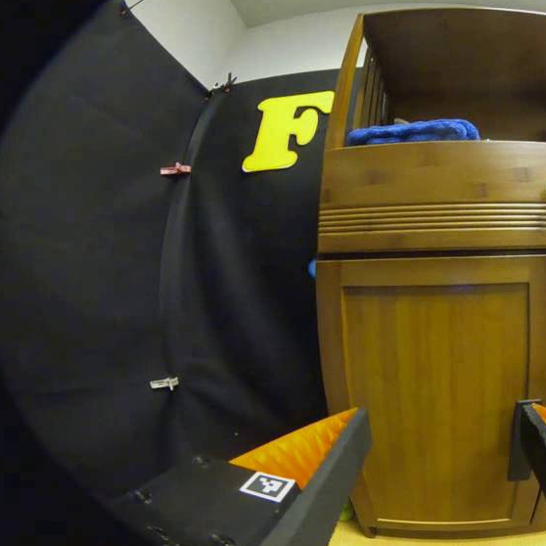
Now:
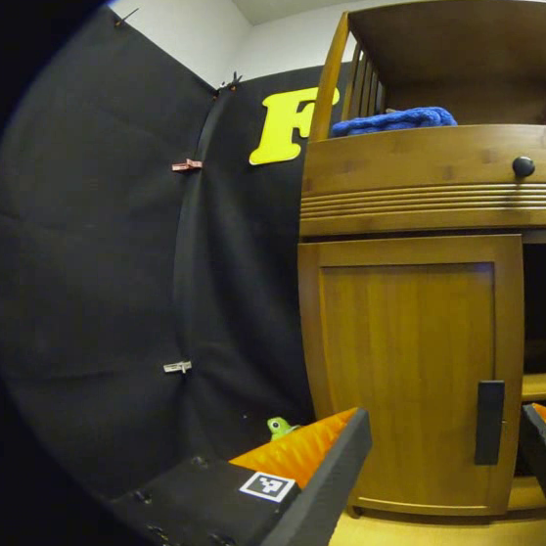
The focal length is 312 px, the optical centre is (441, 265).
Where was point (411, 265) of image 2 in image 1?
[443, 286]
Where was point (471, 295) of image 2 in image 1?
[505, 316]
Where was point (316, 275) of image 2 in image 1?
[337, 295]
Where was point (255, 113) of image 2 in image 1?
[250, 117]
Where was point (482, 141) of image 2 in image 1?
[514, 158]
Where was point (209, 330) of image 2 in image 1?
[198, 345]
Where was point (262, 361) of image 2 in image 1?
[255, 378]
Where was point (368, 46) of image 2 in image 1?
[378, 52]
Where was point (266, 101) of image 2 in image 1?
[262, 105]
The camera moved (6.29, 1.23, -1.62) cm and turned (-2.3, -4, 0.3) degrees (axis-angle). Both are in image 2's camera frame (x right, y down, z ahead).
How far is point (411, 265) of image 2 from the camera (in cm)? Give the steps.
In image 1: (443, 286)
Lens distortion: small
Corrected for the turn = (443, 286) rotated by (2.3, 4, -0.3) degrees = (465, 273)
Parallax in x = 465 - 411 = 54 px
Pixels from centre = 465 - 441 = 24 px
Depth = (focal length * move right - pixels from centre * move ahead) / parallax = (312 * 6.29 - 24 * (-1.62)) / 54 = (1962.48 - (-38.88)) / 54 = 2001.36 / 54 = 37.1 cm
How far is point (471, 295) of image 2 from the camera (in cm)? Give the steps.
In image 1: (505, 316)
Lens distortion: too large to triangulate
Estimated depth: about 36.3 cm
